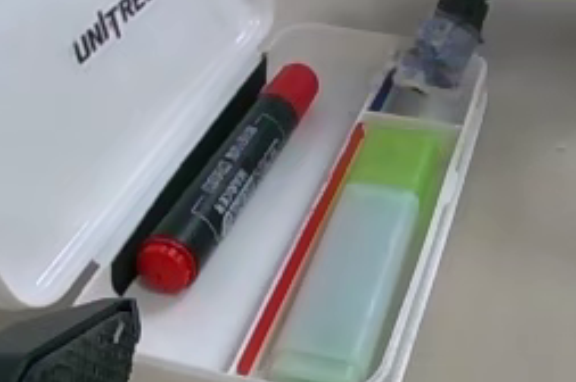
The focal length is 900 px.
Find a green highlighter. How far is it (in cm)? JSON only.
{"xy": [324, 353], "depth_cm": 23.3}
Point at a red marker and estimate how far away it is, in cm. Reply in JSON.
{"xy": [196, 223], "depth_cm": 26.6}
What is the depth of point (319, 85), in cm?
33.4
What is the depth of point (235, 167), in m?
0.29
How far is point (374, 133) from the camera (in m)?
0.30
